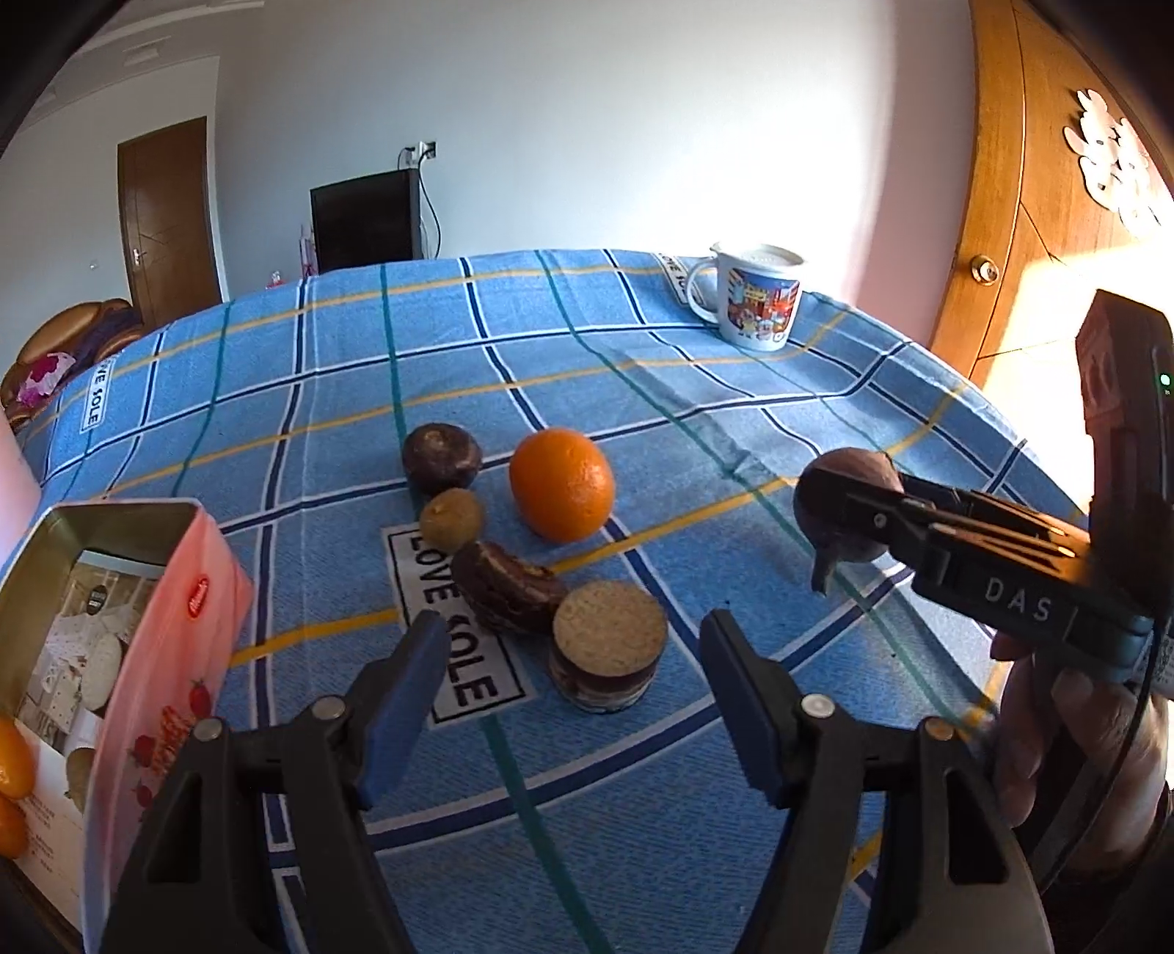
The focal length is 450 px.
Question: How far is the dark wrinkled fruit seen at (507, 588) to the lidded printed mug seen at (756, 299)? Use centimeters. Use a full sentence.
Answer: The distance of the dark wrinkled fruit seen at (507, 588) from the lidded printed mug seen at (756, 299) is about 36.7 centimeters.

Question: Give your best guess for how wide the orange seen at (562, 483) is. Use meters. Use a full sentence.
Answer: The true width of the orange seen at (562, 483) is 0.040 meters.

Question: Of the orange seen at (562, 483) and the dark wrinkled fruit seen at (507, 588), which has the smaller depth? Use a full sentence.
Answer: Between the orange seen at (562, 483) and the dark wrinkled fruit seen at (507, 588), the lens is nearest to the dark wrinkled fruit.

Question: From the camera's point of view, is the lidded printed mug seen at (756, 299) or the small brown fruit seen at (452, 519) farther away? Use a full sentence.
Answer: Out of the small brown fruit seen at (452, 519) and the lidded printed mug seen at (756, 299), the one further from the camera is the lidded printed mug.

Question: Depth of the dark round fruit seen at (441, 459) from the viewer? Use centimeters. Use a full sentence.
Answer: In this image, the depth of the dark round fruit seen at (441, 459) is roughly 19.9 centimeters.

